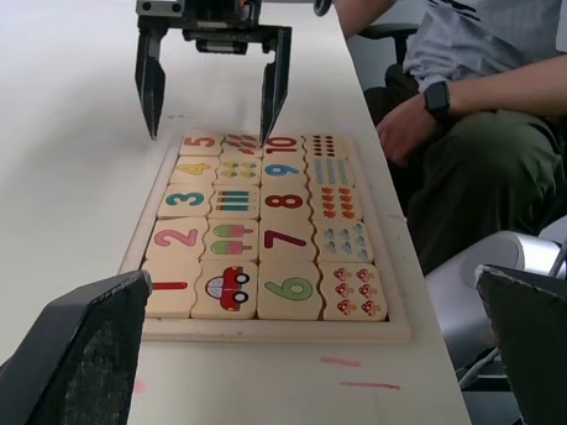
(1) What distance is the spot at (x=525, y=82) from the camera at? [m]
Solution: 0.791 metres
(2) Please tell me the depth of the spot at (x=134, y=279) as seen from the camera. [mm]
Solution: 88 millimetres
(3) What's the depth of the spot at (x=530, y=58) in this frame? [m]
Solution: 0.861 metres
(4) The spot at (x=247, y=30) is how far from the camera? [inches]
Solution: 12.8 inches
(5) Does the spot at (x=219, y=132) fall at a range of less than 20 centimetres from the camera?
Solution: no
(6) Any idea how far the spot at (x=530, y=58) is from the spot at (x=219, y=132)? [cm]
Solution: 72.6 centimetres
